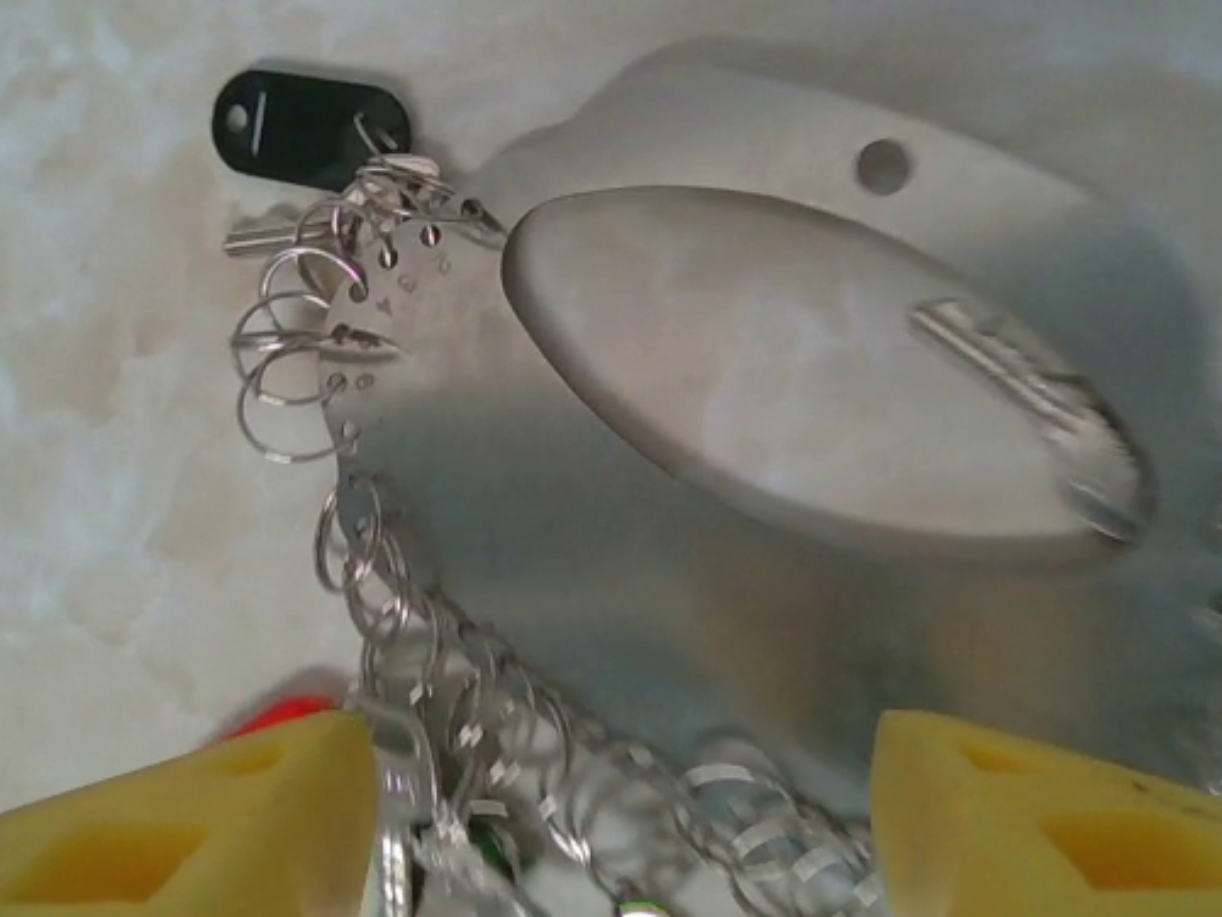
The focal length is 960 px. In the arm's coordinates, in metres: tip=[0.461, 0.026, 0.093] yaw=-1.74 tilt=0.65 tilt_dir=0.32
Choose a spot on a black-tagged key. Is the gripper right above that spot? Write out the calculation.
Black-tagged key: at (313, 120)
Going straight down, the gripper lands at: (768, 648)
Error right in the picture ≈ -0.090 m
Error up in the picture ≈ 0.103 m
Picture right, in the arm's axes = (cos(yaw), sin(yaw)) = (cos(-1.74), sin(-1.74)) = (-0.168, -0.986)
Picture up, in the arm's axes = (-sin(yaw), cos(yaw)) = (0.986, -0.168)
Move = error right * picture right + error up * picture up = -0.090 * (-0.168, -0.986) + 0.103 * (0.986, -0.168) = (0.117, 0.071) m
Target = tip + move = (0.461, 0.026) + (0.117, 0.071) = (0.578, 0.097) m
Length of the move = sqrt(0.117^2 + 0.071^2) = 0.137 m
Lined up (within 0.02 m)? 0.137 >= 0.02, so no
